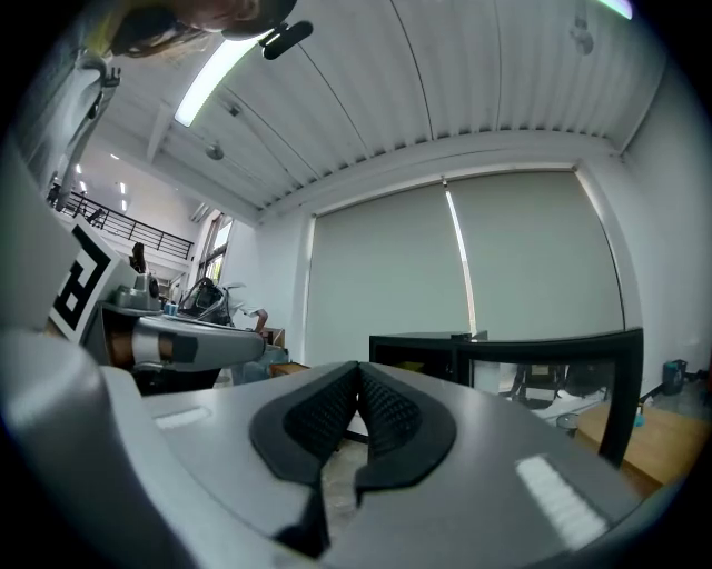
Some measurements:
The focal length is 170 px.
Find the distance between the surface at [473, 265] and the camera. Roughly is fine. 1.3m.
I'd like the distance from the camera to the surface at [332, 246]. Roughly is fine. 2.1m.
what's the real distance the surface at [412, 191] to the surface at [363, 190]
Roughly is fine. 0.6m.
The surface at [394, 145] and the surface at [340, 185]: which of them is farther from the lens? The surface at [340, 185].
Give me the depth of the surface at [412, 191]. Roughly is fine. 1.8m.
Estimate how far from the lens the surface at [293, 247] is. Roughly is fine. 2.1m.
